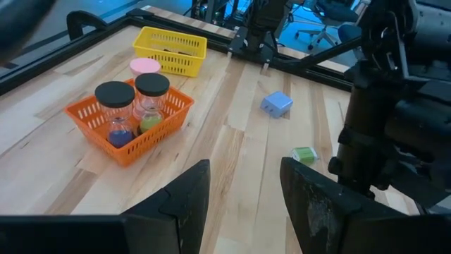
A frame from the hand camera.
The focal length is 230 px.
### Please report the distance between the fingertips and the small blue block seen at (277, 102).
0.391 m, roughly.

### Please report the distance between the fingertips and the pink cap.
0.289 m, roughly.

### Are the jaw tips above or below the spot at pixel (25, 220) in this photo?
In the photo, the jaw tips are above the spot at pixel (25, 220).

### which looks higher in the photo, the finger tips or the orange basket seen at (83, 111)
The orange basket seen at (83, 111) is higher in the photo.

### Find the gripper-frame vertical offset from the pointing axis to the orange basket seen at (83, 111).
For the arm to point straight at the orange basket seen at (83, 111), its up/down shift in the gripper frame is 0.033 m down.

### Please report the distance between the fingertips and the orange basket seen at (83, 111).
0.310 m, roughly.

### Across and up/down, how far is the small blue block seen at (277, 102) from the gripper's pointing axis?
The gripper should go 0.096 m right and 0.056 m down.

